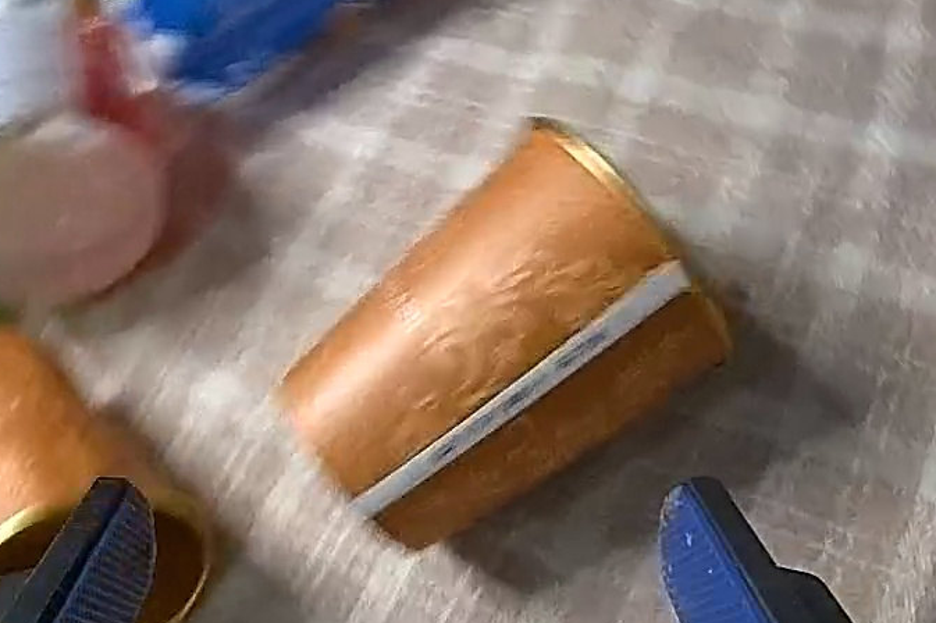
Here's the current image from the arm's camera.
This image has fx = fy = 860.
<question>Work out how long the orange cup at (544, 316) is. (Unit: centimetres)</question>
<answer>8.4 centimetres.</answer>
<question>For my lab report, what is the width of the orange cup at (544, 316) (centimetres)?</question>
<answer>5.8 centimetres.</answer>
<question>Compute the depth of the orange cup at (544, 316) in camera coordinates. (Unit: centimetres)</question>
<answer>16.7 centimetres.</answer>
